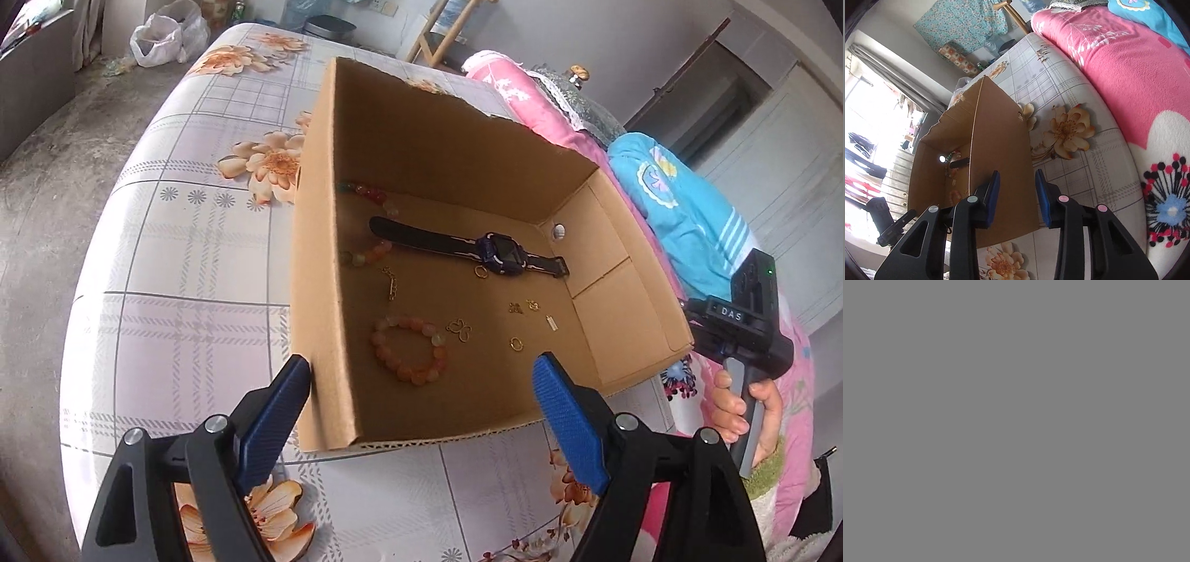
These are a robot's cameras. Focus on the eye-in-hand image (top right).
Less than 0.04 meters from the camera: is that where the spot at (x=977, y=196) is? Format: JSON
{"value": false}
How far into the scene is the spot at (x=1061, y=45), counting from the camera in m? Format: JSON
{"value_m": 0.276}
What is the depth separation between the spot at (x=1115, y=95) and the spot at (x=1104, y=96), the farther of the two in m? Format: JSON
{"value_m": 0.024}
